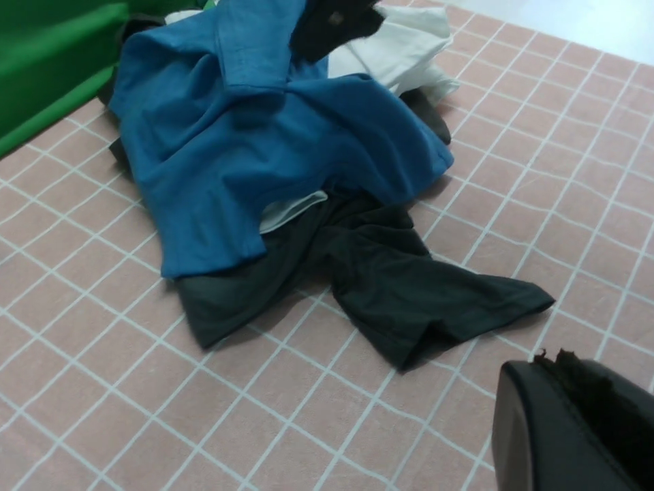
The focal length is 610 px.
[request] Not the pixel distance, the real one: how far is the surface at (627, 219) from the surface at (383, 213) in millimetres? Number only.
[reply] 213
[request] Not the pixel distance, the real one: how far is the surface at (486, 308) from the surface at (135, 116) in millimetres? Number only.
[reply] 364
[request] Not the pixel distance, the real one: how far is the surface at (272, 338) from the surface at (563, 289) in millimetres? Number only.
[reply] 233
